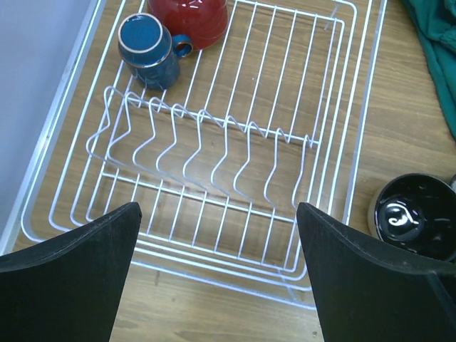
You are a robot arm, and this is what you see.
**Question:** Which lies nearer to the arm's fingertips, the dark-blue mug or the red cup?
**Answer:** the dark-blue mug

